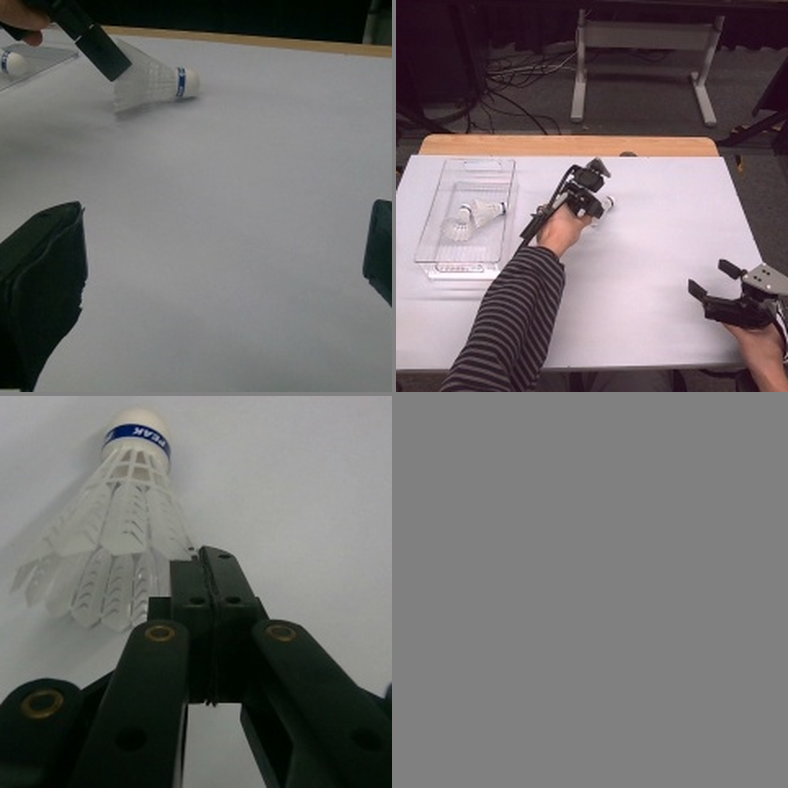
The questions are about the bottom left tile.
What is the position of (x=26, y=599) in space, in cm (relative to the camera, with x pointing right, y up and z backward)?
(-6.7, -0.3, -13.6)

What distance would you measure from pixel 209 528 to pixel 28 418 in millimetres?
91

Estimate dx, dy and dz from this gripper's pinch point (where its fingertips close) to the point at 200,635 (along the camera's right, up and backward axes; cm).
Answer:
(0.3, -1.5, 2.2)

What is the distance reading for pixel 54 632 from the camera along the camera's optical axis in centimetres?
13.8

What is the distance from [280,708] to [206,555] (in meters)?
0.07

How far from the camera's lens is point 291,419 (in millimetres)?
173

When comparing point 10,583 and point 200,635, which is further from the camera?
point 10,583

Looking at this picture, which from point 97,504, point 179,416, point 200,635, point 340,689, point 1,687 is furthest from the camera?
point 179,416

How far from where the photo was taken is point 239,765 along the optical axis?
0.485ft

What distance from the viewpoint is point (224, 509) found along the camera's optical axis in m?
0.16

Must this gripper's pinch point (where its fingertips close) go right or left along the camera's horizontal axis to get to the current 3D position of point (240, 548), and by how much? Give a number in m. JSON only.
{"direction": "right", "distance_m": 0.022}

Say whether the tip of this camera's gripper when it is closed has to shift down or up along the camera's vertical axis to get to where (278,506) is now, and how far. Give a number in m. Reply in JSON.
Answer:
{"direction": "up", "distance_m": 0.035}

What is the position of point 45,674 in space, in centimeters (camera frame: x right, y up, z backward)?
(-5.9, -3.2, -13.6)

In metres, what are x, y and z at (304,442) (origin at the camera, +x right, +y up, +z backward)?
(0.052, 0.072, -0.173)

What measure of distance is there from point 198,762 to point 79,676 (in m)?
0.06

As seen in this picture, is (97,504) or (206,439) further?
(206,439)

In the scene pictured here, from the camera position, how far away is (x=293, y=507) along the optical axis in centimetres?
16.7

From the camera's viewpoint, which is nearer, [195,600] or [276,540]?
[195,600]

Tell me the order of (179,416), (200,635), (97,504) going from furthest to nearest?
(179,416), (97,504), (200,635)

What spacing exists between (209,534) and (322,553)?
0.177 feet

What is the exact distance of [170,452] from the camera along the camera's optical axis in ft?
0.50

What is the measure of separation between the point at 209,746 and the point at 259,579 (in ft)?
0.24

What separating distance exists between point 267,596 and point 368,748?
0.355 feet

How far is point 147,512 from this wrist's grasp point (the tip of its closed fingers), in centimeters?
2.6

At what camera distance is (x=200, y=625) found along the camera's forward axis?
8.5 centimetres

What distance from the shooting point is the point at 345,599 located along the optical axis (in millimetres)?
167

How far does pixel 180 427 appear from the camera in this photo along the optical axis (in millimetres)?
160
